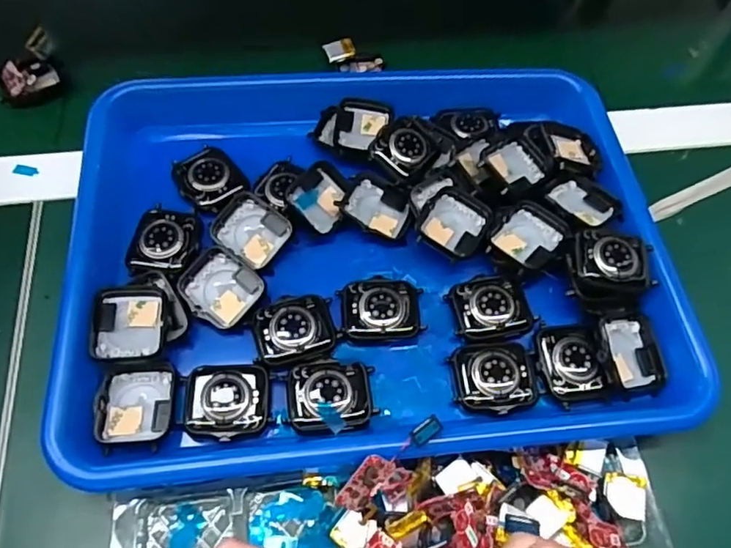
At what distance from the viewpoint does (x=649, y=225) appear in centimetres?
33.3

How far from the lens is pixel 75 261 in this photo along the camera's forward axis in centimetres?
29.2

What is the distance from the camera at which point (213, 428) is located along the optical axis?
271 mm

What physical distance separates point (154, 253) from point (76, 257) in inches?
1.56

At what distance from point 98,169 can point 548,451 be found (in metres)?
0.29

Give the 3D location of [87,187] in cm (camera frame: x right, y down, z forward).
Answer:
(-15.8, -4.9, 31.5)

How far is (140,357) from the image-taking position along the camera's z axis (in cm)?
28.0

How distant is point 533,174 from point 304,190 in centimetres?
14.3

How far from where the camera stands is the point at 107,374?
281 mm

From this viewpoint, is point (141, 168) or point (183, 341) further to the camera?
point (141, 168)

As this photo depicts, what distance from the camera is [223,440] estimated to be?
0.27 metres

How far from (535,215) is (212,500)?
0.784 feet

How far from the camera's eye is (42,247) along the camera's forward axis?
13.87 inches

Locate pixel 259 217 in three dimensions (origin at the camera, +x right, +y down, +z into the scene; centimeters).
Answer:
(-6.3, -3.4, 33.2)

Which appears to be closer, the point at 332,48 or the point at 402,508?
the point at 402,508

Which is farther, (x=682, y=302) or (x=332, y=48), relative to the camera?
(x=332, y=48)

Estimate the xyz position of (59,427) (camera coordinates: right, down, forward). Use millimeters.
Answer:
(-142, 71, 256)

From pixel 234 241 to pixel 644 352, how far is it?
24.0cm

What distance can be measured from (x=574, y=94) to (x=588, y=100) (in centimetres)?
1.0

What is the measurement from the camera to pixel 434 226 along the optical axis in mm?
330

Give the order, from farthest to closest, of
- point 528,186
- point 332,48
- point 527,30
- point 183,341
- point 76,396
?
point 527,30 → point 332,48 → point 528,186 → point 183,341 → point 76,396

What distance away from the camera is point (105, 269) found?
0.31 metres

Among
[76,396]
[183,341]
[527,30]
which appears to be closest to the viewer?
[76,396]
